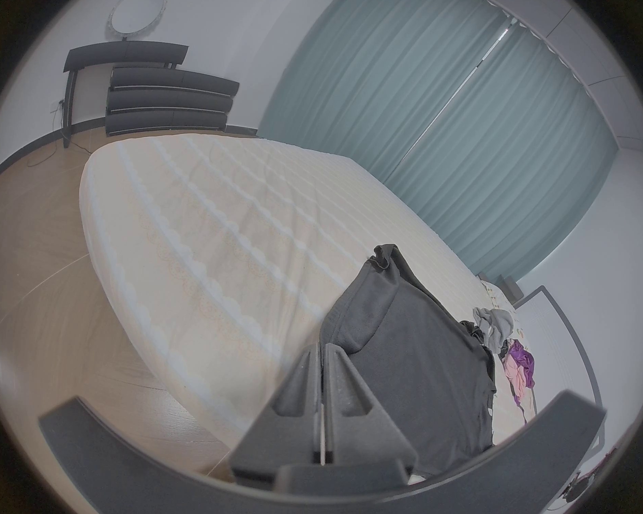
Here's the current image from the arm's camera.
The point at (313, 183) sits 48.9 centimetres from the camera.
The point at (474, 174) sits 110.0 centimetres from the camera.
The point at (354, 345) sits 19.9 centimetres from the camera.
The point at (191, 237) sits 18.8 centimetres from the camera.
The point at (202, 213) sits 22.0 centimetres from the camera.
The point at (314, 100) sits 143.2 centimetres from the camera.
